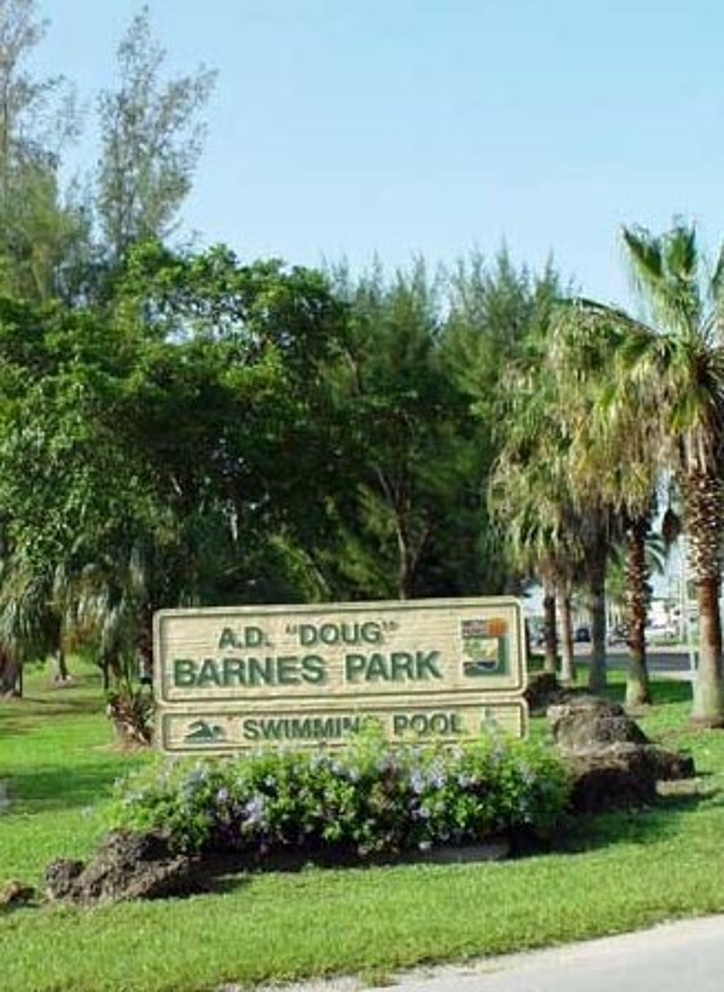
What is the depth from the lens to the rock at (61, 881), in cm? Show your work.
Edge pixels: (63, 858), (63, 898)
Real span across the line of sight ≈ 25.5 cm
Span in the image = 898 − 858 = 40 px
Focal length ≈ 1490 px
Depth = focal length × real span / span in the image = 1490 × 25.5 / 40 = 949.9 cm
